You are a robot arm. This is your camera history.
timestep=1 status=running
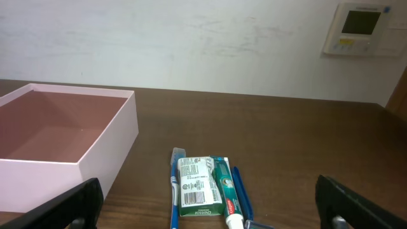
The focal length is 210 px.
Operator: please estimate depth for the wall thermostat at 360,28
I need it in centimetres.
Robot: The wall thermostat at 360,28 sits about 53.5 cm away.
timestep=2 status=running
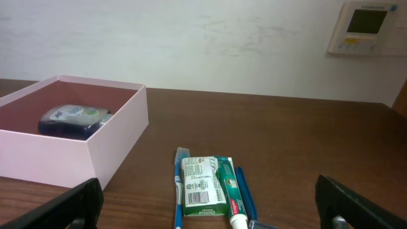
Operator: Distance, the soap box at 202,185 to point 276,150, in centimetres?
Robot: Roughly 19.4 cm in a straight line.
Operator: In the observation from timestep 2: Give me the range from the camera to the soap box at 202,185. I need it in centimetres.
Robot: Roughly 27.0 cm from the viewpoint.
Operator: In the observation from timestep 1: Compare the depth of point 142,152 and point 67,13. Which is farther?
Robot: That would be point 67,13.
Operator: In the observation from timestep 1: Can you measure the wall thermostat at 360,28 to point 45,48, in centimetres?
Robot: Close to 85.3 cm.
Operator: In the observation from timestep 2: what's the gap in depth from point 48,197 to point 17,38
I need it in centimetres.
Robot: Just about 28.4 cm.
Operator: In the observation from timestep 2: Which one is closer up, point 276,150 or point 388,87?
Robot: It looks like point 276,150 is nearer.
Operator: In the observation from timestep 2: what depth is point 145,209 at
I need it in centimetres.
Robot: It's roughly 27.0 cm from the lens.
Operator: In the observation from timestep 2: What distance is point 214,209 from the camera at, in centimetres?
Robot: I'd say 25.6 cm.
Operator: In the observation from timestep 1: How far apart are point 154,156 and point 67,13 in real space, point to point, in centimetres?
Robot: I'd say 45.1 cm.
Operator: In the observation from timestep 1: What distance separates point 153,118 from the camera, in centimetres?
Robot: Point 153,118 sits about 47.7 cm away.
